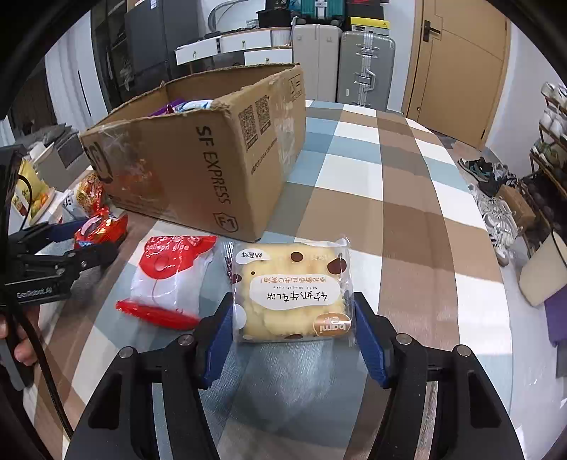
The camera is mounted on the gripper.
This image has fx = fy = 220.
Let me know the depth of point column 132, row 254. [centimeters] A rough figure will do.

~15cm

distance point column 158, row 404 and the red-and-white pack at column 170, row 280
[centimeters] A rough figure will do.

~8cm

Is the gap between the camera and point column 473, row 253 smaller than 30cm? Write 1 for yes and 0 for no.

1

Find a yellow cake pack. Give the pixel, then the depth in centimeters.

column 290, row 293, 11cm

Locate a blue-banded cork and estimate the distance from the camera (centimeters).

The camera can't see the blue-banded cork from here.

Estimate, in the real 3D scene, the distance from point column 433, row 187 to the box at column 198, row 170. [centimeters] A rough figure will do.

~23cm

